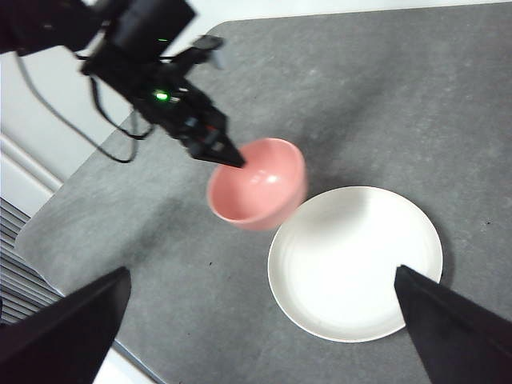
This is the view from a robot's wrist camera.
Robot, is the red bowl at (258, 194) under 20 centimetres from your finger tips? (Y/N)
N

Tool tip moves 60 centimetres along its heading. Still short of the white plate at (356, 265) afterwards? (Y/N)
N

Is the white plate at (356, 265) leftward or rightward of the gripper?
Right

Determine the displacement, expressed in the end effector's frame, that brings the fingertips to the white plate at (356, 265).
Right 11.3 centimetres; down 17.0 centimetres; forward 27.1 centimetres

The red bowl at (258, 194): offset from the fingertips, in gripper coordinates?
Left 0.6 centimetres; down 11.3 centimetres; forward 35.8 centimetres

